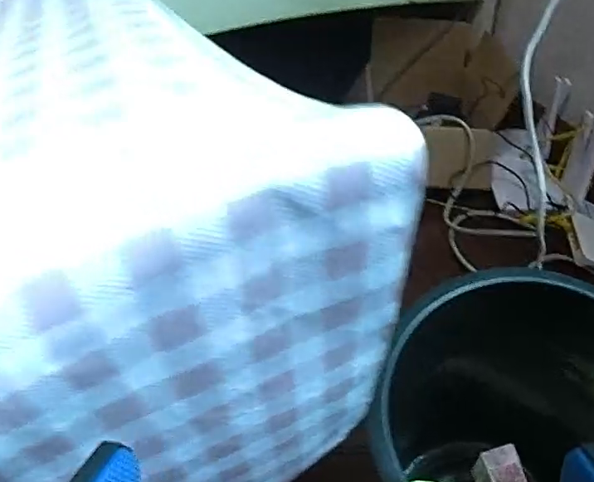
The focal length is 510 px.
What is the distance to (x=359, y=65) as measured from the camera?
1.02 meters

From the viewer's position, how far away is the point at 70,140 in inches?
5.68

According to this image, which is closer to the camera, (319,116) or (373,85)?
(319,116)

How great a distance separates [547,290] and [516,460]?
0.19 m

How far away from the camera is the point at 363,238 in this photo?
0.536 feet

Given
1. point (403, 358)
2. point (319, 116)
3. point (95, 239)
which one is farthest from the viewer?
point (403, 358)

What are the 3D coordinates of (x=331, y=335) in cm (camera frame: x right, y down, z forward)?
(1.3, 3.6, 19.3)

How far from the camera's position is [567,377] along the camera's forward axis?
1.265ft

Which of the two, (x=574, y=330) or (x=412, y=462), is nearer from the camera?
(x=574, y=330)

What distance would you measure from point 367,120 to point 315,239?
0.130 feet

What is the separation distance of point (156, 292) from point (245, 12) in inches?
26.93

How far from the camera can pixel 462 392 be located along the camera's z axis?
1.432 feet

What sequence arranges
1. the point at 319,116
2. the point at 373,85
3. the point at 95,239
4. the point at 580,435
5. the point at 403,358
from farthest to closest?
the point at 373,85 > the point at 580,435 > the point at 403,358 > the point at 319,116 > the point at 95,239

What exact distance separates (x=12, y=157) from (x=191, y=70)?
0.230ft

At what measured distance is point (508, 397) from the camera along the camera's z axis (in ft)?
1.41

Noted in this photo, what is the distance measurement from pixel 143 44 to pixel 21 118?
64 mm

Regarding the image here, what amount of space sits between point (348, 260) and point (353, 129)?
0.04m

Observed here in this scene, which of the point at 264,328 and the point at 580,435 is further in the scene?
the point at 580,435

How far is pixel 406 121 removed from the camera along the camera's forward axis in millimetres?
151

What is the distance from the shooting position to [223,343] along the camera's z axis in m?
0.16

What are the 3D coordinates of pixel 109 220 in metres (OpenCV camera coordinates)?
(-0.048, -0.006, 0.124)

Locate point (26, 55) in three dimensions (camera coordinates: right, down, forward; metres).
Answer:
(-0.140, -0.099, 0.224)

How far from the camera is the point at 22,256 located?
0.384 feet
